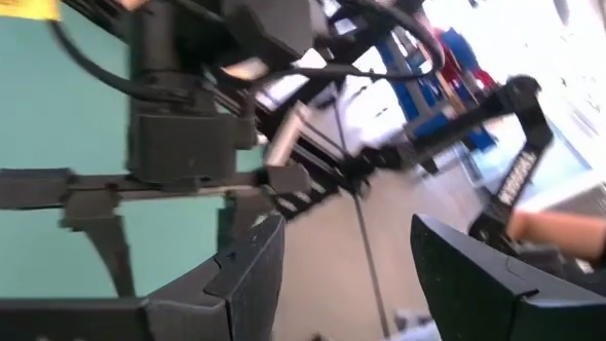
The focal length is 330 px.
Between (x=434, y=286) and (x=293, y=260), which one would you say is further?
(x=293, y=260)

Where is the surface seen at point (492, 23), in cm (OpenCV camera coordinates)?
(257.4, -200.0, 441.2)

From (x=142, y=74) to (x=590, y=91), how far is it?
577.6 cm

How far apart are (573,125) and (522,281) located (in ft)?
18.911

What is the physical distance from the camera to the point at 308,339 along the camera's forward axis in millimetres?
1563

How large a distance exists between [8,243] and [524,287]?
339 millimetres

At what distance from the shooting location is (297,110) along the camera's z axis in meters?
0.564

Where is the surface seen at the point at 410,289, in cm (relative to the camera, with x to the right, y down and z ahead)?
(85.3, 94.3, 259.6)

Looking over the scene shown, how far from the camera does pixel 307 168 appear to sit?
68.5 centimetres

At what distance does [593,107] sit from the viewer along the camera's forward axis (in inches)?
169.56

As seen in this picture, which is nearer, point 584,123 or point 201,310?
point 201,310

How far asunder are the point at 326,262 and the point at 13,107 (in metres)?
1.831

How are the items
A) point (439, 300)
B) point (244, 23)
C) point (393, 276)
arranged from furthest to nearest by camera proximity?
point (393, 276)
point (244, 23)
point (439, 300)

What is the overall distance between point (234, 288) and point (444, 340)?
0.184ft

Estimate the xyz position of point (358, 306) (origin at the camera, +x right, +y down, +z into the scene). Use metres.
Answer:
(0.338, 0.821, 1.983)

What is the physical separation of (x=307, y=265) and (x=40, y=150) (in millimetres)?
1653

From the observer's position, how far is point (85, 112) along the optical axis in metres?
0.368

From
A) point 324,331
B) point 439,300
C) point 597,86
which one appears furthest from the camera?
point 597,86

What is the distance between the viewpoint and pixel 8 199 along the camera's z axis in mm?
177

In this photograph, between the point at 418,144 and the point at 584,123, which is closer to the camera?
the point at 418,144

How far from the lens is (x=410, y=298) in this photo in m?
2.513

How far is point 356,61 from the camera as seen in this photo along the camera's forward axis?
506 mm

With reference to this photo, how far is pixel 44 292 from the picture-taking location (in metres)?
0.263
